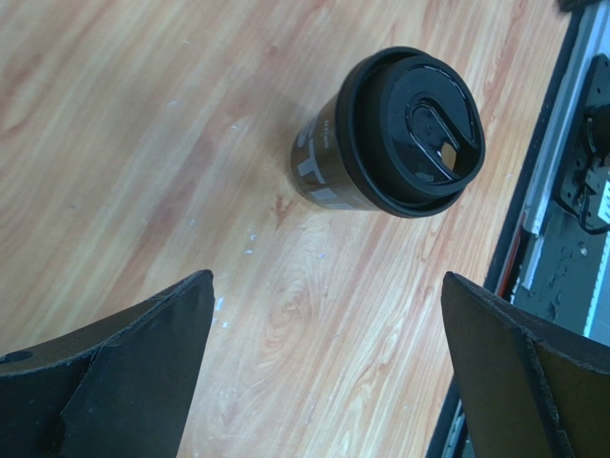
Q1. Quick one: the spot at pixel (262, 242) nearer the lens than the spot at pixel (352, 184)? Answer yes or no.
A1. No.

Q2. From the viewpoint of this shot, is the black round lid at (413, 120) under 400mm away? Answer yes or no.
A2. Yes.

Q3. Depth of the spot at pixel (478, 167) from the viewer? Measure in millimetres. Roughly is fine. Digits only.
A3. 211

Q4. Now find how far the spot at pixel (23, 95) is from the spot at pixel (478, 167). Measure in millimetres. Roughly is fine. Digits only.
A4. 245

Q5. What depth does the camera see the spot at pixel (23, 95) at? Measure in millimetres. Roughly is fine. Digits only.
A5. 228

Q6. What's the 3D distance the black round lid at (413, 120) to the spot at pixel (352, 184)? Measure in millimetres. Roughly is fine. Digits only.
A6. 44

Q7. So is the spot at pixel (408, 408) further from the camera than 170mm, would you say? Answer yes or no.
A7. Yes.

